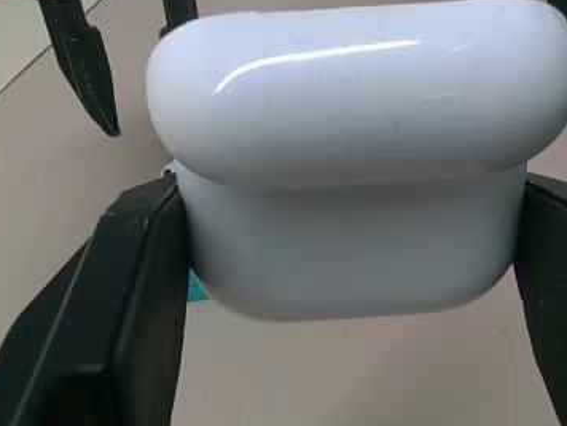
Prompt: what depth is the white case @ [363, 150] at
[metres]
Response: 0.071

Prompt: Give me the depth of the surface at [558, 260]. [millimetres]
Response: 80

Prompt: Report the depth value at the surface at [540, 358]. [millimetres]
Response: 85

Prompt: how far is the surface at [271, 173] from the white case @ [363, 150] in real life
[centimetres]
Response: 1.1

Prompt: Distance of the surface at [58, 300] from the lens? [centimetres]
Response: 6.8

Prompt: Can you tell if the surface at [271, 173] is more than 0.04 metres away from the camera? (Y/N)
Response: Y

